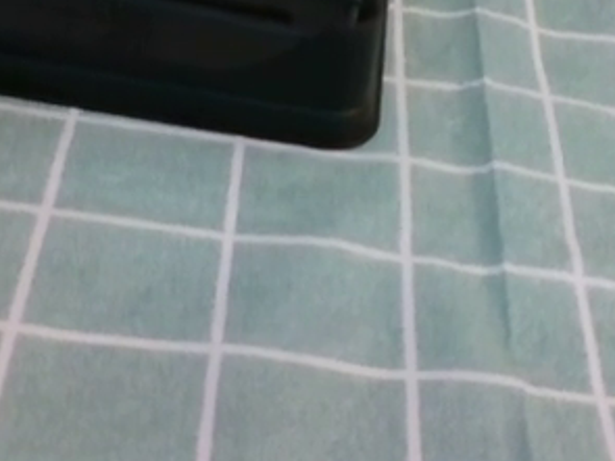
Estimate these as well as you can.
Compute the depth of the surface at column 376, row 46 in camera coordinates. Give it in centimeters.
It's about 35.5 cm away.
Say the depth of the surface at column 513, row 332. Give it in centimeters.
The surface at column 513, row 332 sits about 32.3 cm away.
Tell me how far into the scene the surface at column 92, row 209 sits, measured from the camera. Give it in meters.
Somewhere near 0.330 m.
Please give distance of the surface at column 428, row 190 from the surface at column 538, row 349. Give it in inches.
Close to 2.3 in.
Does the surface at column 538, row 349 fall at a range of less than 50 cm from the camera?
Yes.
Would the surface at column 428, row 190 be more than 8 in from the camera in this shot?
Yes.
